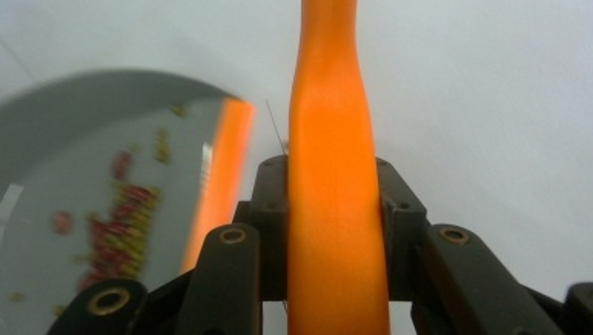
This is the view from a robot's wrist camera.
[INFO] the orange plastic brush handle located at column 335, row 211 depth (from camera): 8.2cm
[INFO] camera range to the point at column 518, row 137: 17.4cm
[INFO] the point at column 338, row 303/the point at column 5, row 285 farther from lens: The point at column 5, row 285
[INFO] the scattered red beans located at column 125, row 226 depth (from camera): 18.2cm
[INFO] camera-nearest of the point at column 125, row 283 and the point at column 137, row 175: The point at column 125, row 283
